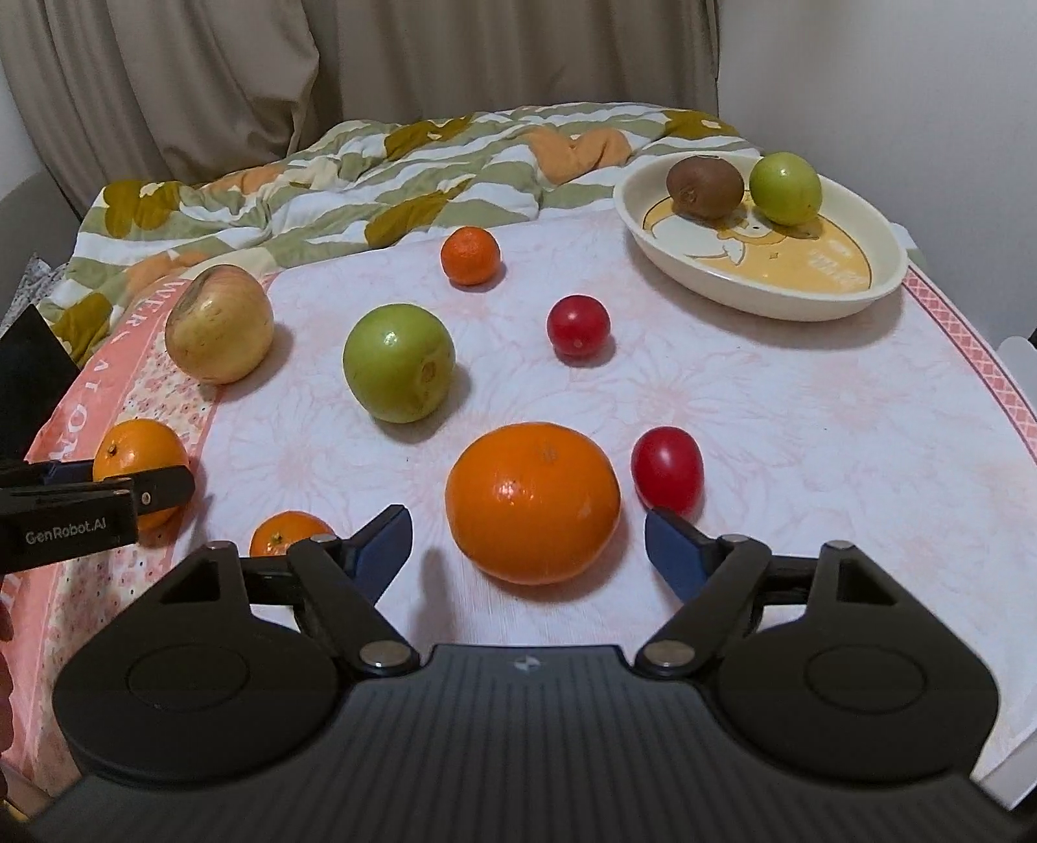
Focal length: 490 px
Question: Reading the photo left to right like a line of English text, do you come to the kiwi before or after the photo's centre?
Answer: after

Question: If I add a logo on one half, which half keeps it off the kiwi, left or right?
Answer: left

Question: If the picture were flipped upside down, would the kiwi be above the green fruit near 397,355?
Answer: no

